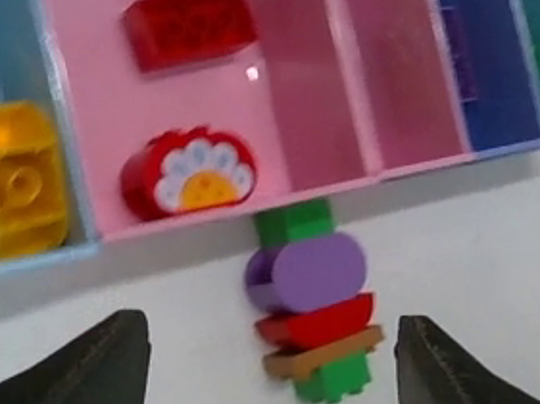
In this picture, how far from the camera is the purple oval lego at (308,276) (cm)?
=> 40.6cm
Please tell me how long the purple oval lego at (308,276) is. I need it in cm.
=> 6.8cm
How far away from the viewer does the green brick at (304,220) sit (cm)?
=> 41.0cm
To grasp the purple oval lego at (308,276), what opening width is needed (cm)?
=> 3.6cm
Checking: how far is the purple oval lego at (308,276) from the green brick at (304,220) (cm)?
=> 3.0cm
